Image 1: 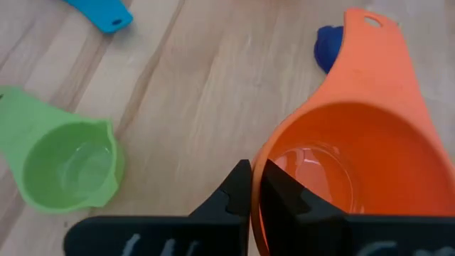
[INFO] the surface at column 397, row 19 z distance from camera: 25.0 centimetres
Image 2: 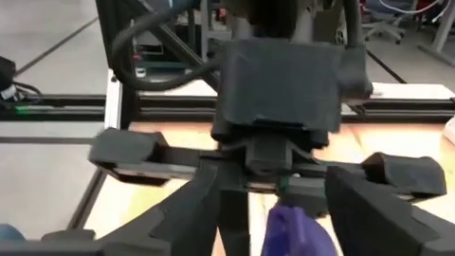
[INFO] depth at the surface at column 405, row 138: 54.1 centimetres
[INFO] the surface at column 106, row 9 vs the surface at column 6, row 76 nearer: the surface at column 106, row 9
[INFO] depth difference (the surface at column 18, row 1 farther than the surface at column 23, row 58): 149.1 centimetres
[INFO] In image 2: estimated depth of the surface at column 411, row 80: 271.1 centimetres
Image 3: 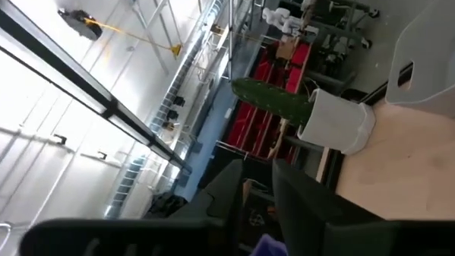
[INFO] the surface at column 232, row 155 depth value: 395.3 centimetres
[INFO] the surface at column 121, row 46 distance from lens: 278.9 centimetres
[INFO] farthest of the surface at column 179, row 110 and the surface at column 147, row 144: the surface at column 179, row 110
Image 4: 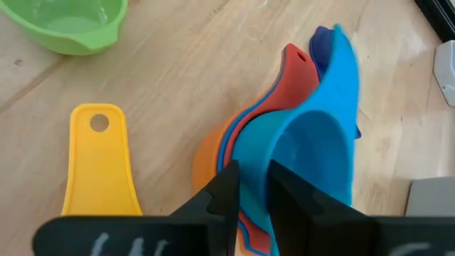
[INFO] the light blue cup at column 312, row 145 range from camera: 14.7 centimetres
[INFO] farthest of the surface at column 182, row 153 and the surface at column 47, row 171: the surface at column 182, row 153
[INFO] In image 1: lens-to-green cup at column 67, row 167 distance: 16.2 centimetres
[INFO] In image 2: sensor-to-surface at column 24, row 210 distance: 145.2 centimetres
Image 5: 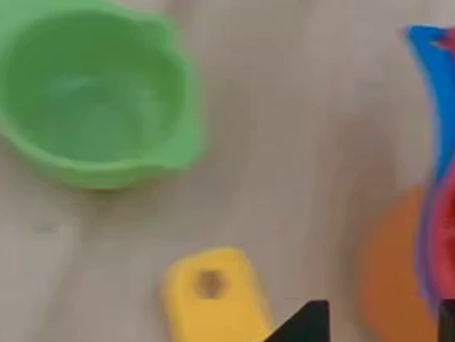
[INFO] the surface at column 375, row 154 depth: 23.9 centimetres
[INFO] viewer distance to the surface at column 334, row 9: 26.1 centimetres
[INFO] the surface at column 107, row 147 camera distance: 20.2 centimetres
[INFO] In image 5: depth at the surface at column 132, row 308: 19.0 centimetres
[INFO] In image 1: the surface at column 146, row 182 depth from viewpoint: 17.3 centimetres
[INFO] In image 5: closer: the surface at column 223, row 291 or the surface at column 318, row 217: the surface at column 223, row 291
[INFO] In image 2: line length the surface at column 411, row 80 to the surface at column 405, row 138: 260.1 centimetres
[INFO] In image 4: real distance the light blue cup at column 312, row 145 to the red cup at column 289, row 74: 4.9 centimetres
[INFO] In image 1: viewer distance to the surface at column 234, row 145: 18.9 centimetres
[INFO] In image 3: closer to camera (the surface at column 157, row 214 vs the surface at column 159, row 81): the surface at column 157, row 214
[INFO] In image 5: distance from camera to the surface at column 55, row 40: 19.6 centimetres
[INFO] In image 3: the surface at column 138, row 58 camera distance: 318.1 centimetres
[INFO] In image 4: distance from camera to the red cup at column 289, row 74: 15.3 centimetres
